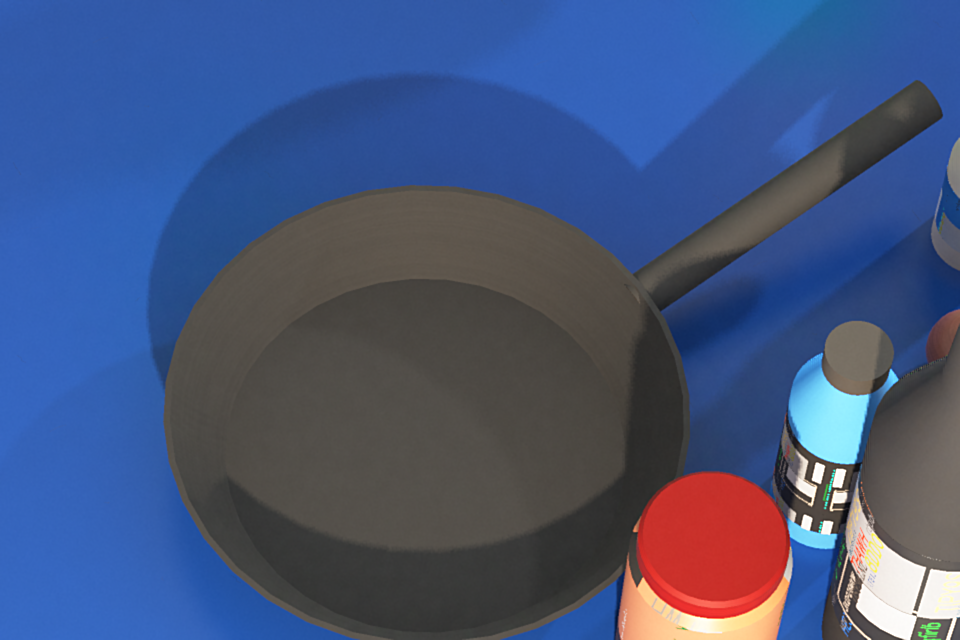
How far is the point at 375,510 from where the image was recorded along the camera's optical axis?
1.759 metres

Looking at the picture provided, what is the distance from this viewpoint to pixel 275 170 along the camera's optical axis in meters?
1.854

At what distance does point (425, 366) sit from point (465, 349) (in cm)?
2.1

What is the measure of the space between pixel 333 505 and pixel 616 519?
13.0 centimetres

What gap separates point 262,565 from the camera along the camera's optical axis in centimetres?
173.2

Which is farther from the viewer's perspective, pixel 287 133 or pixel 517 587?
pixel 287 133

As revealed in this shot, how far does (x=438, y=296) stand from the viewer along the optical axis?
71.53 inches

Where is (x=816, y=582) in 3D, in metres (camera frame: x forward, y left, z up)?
(1.752, -0.154, -0.120)

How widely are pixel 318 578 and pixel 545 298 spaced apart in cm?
17.9

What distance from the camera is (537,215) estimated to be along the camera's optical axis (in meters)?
1.794

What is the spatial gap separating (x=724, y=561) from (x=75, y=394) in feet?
1.138

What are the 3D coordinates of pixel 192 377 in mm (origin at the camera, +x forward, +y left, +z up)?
(1757, 132, -26)

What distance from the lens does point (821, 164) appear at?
179.0 centimetres

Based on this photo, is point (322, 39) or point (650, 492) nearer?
point (650, 492)

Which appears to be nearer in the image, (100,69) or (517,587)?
(517,587)

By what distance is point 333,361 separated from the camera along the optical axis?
1797mm

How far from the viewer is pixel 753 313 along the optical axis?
1.823 metres
